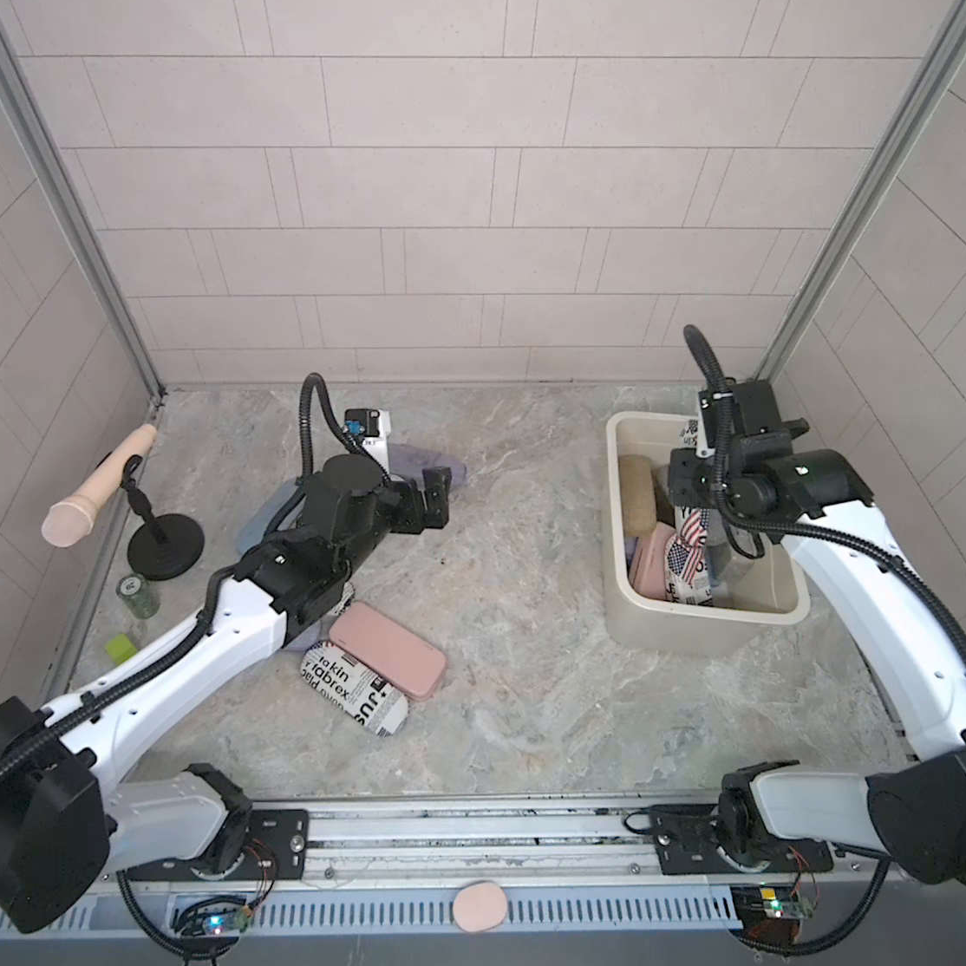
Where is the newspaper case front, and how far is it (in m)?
(379, 708), 0.813 m
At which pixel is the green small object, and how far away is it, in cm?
(141, 598), 87.5 cm
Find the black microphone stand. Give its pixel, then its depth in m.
(159, 550), 0.965 m
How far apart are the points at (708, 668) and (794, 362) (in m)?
0.618
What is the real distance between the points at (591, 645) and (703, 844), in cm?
25.6
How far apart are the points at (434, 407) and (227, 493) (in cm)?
39.9
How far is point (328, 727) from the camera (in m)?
0.828
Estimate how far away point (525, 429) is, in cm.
116.0
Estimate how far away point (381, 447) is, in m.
0.694
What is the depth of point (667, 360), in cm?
123.0
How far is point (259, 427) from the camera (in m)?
1.159
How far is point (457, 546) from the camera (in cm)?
100.4
